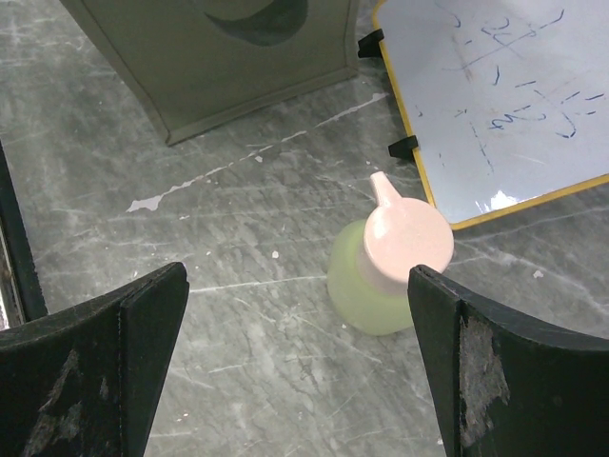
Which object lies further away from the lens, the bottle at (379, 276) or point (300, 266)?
point (300, 266)

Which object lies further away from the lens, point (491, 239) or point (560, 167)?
point (491, 239)

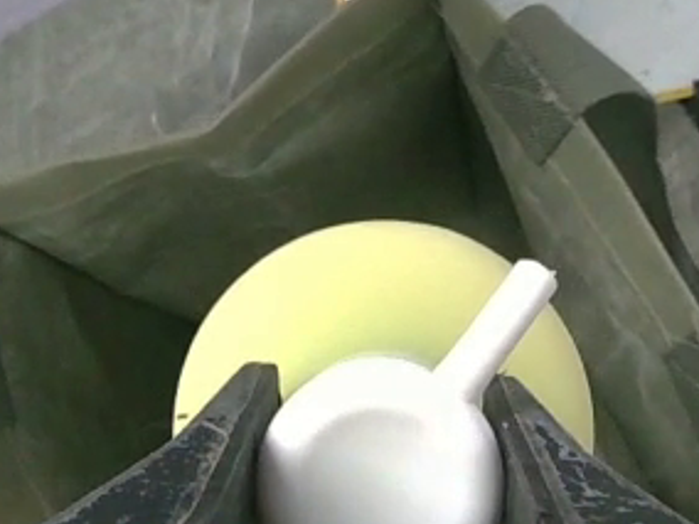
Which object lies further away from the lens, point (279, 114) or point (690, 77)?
point (690, 77)

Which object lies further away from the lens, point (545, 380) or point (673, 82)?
point (673, 82)

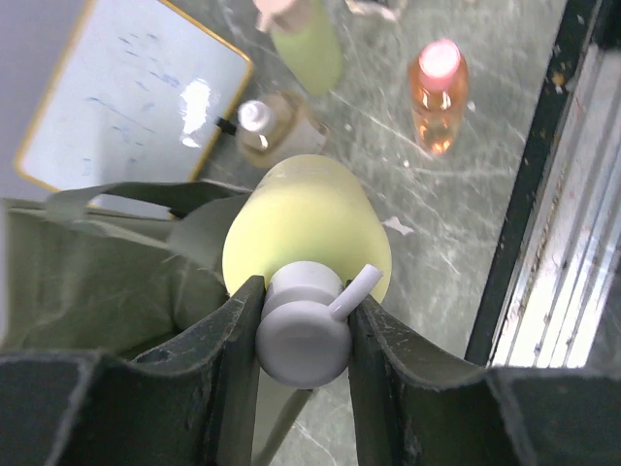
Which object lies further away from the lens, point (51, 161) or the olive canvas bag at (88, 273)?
point (51, 161)

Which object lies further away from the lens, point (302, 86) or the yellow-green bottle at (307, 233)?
point (302, 86)

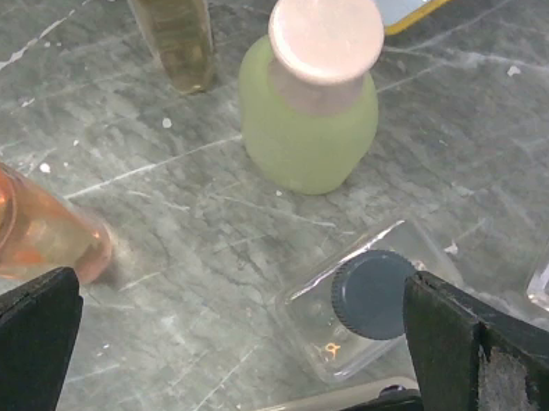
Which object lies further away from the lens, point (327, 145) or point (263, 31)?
point (263, 31)

